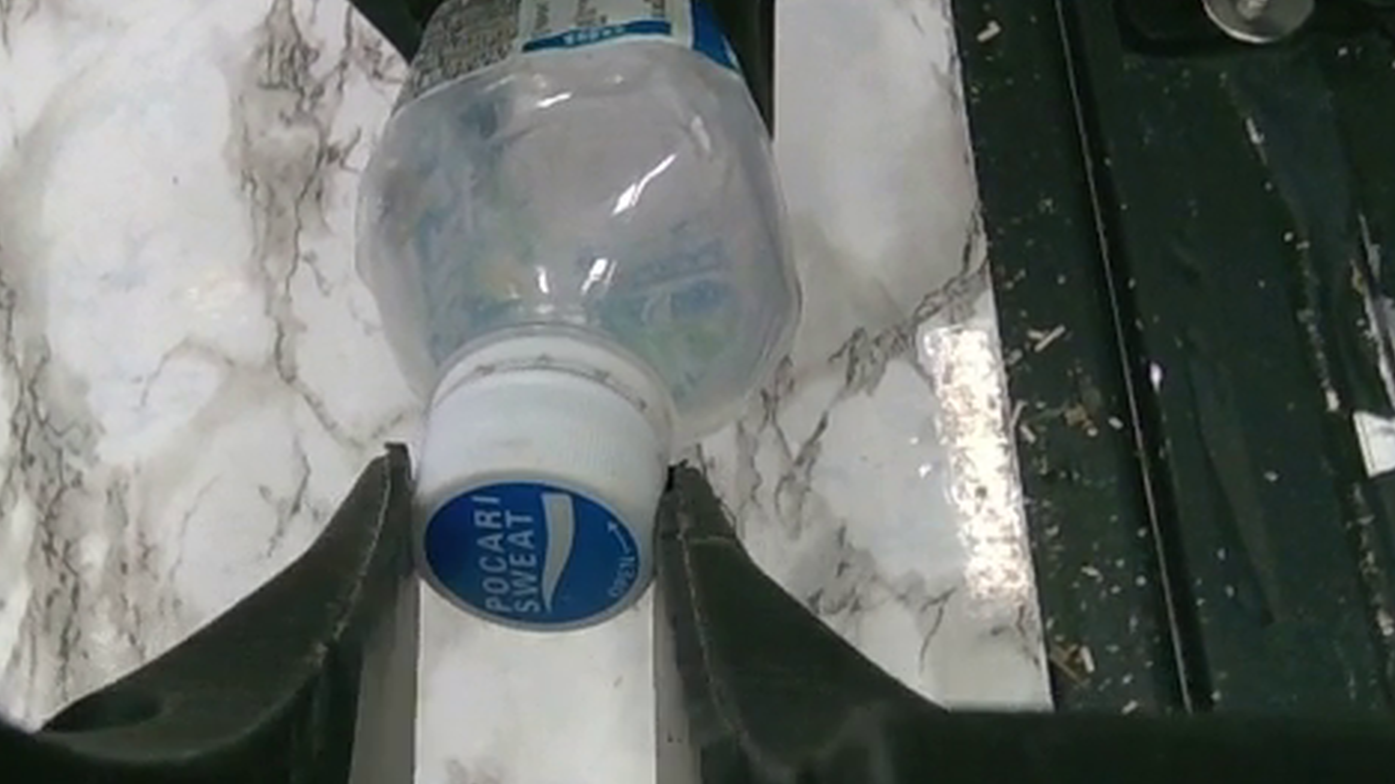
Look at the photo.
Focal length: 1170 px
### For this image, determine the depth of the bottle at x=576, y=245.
approximately 15.1 cm

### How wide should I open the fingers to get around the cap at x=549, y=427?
approximately 2.7 cm

